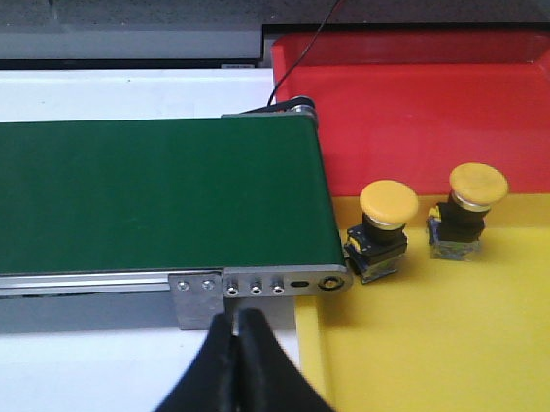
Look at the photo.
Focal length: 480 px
From the camera, how far is the yellow tray at pixel 429,355 in cm? Round it.
=> 33 cm.
What's the range from the camera to the yellow button at pixel 389,202 in cm? Round it.
=> About 32 cm from the camera.
Hey, how wide's the yellow button at pixel 389,202 in cm? Round it.
=> 4 cm or so.
Compute the depth of the red tray at pixel 415,103 in camera coordinates. (Unit: cm) Round it.
=> It's 51 cm away.
Distance, the yellow tray at pixel 429,355 to the red tray at pixel 415,103 in cm? Round it.
=> Close to 29 cm.
